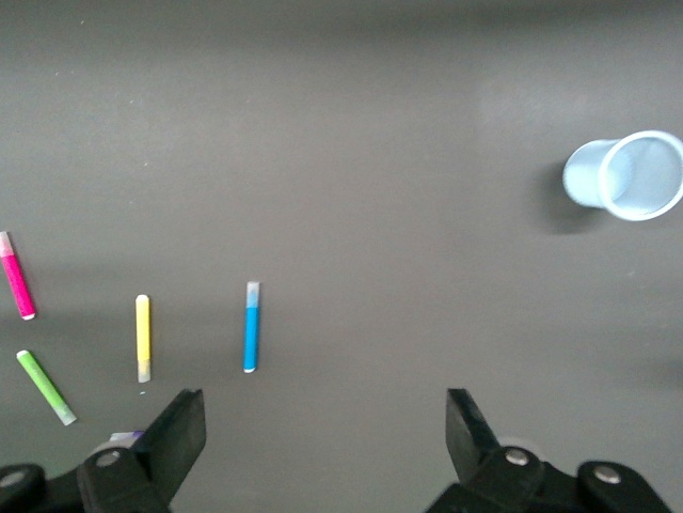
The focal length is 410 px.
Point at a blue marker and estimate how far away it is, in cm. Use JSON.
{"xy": [252, 326], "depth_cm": 58.3}
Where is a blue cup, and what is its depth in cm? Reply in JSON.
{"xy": [630, 177], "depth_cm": 50.0}
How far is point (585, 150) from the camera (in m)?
0.494
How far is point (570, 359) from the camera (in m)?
0.565
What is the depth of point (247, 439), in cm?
62.7
